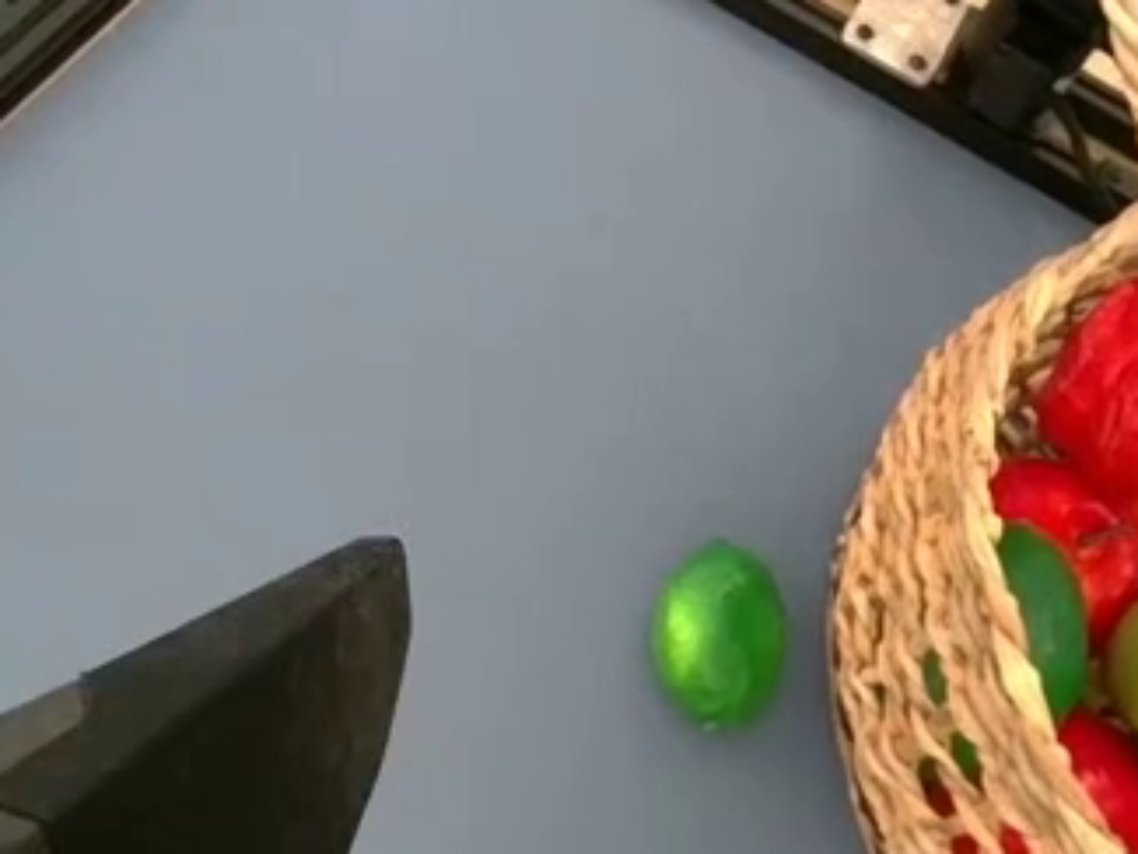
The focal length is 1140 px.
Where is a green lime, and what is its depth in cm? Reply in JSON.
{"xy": [719, 614], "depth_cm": 40.8}
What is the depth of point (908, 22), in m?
0.581
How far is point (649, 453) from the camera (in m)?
0.474
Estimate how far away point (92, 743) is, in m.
0.066
